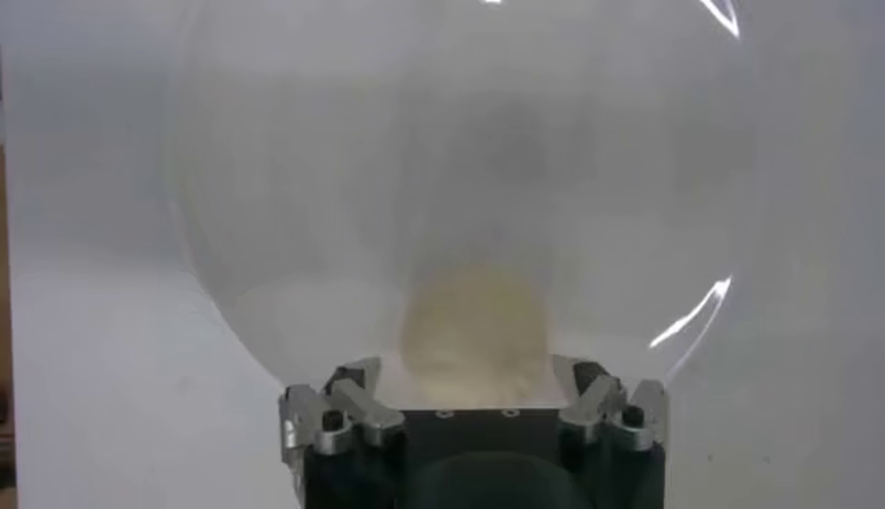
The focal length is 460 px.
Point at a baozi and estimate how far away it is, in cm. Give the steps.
Location: (473, 331)
Opposite edges: (401, 339), (546, 334)
Size in pixels = sqrt((546 - 401)^2 + (339 - 334)^2) = 145 px
Actual size ≈ 8.4 cm
Depth = focal length * actual size / size in pixels = 460 * 8.4 / 145 = 26.6 cm
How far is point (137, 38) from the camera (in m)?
0.227
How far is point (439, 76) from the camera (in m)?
0.246
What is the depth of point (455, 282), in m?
0.258
